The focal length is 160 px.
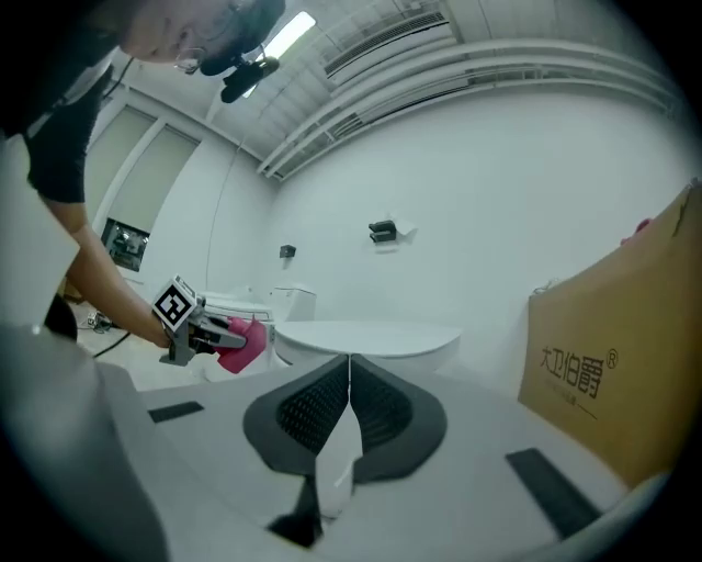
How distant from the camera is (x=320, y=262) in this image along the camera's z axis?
4.572 ft

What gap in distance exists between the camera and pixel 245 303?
0.913 meters

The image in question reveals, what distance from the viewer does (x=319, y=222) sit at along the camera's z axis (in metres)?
1.550

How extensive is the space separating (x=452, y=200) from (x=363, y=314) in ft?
2.922

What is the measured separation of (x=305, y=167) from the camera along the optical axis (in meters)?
2.161

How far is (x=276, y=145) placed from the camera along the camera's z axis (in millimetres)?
2129

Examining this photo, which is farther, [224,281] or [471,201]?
[224,281]

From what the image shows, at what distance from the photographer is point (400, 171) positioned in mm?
1120

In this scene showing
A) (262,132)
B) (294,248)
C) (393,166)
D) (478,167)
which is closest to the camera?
(478,167)

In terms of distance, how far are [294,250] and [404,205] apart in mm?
1183

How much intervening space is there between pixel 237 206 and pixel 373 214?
7.148 feet

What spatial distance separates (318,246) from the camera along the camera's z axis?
146.8 cm

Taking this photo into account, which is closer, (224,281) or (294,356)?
(294,356)

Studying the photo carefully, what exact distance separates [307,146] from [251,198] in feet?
3.866

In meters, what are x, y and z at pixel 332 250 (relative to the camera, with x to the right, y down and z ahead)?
(-0.156, -0.214, 1.341)

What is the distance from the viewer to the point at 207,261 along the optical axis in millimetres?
1808

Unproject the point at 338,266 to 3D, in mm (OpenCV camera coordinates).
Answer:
(-104, -82, 1264)

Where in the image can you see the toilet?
[368, 340]
